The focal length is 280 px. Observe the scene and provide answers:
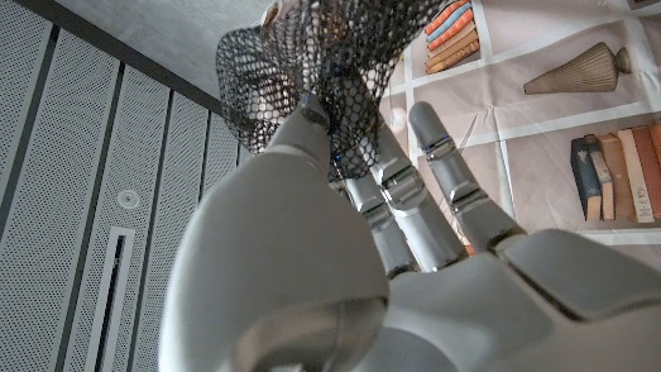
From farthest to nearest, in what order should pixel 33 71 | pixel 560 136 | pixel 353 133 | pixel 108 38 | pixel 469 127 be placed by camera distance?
pixel 108 38 → pixel 33 71 → pixel 469 127 → pixel 560 136 → pixel 353 133

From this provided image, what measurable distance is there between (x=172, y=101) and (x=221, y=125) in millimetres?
262

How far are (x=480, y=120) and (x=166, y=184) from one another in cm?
130.0

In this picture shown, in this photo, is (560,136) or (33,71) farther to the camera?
(33,71)

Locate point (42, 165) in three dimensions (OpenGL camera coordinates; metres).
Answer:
(-0.936, 0.058, -1.013)

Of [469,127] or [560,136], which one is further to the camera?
[469,127]

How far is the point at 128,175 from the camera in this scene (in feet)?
3.973

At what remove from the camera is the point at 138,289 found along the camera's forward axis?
1.148 metres

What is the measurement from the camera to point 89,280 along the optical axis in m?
1.039

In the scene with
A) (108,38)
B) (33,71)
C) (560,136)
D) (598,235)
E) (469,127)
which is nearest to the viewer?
(598,235)

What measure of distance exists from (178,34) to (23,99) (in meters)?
0.537

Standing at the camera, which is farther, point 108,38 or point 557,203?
point 108,38

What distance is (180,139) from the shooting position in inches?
55.91

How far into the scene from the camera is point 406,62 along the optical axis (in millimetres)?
640

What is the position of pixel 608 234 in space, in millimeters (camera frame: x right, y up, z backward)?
(386, -62, -355)

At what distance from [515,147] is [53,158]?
1370mm

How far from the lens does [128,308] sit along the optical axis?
1105mm

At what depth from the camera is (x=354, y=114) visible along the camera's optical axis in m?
0.119

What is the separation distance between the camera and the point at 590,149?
1.300 ft

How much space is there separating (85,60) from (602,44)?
155.8 centimetres

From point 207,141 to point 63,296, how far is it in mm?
822

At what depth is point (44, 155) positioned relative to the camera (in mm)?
1023

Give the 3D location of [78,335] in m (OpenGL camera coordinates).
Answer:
(-0.829, -0.461, -0.983)
